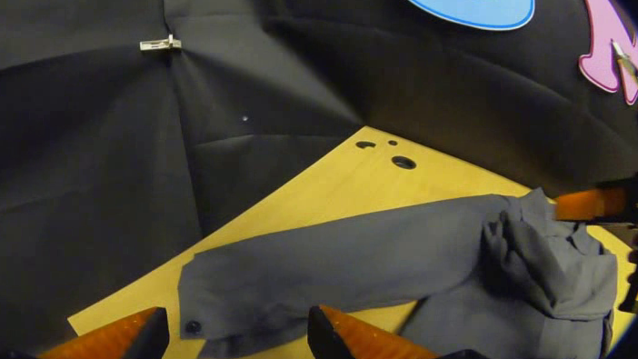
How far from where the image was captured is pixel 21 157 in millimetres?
316

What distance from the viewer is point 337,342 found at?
11.3 cm

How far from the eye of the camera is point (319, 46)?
615 millimetres

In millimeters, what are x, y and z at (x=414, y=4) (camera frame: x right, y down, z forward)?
(212, -366, 443)

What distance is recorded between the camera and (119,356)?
0.074 meters

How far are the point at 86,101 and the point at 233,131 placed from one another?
35.9 centimetres

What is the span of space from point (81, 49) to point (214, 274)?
0.521m

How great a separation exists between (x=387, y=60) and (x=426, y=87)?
10.4 centimetres

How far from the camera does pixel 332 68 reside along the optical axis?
648 millimetres

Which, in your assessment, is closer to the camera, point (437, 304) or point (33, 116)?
point (437, 304)

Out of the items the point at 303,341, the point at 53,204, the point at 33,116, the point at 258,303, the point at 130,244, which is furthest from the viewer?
the point at 130,244

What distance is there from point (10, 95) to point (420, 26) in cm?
77.6

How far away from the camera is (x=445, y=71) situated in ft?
1.696

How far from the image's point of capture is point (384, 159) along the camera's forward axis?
61.1 cm

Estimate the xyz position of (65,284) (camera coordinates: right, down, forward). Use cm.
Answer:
(-55.1, 28.3, 43.0)

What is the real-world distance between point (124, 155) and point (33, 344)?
637 millimetres

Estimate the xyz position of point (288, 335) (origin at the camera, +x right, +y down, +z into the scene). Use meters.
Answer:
(-0.018, 0.162, 0.232)

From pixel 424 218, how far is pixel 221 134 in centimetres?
50.8

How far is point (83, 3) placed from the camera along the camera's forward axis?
0.317 m

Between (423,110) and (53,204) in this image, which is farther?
(423,110)

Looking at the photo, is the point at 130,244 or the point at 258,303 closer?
the point at 258,303

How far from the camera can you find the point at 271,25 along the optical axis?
0.604m

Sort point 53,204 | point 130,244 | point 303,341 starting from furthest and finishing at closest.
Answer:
point 130,244 > point 53,204 > point 303,341
